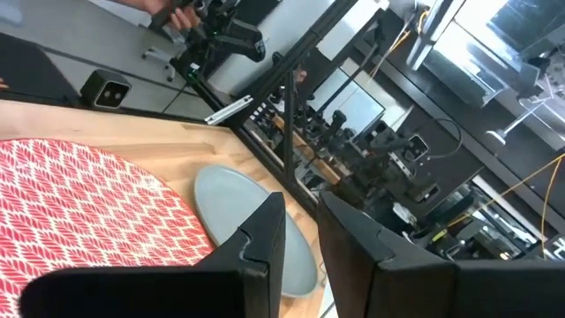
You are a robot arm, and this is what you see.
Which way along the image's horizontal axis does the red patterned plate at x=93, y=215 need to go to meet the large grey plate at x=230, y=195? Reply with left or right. right
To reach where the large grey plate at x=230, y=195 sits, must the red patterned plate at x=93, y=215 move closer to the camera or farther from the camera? farther
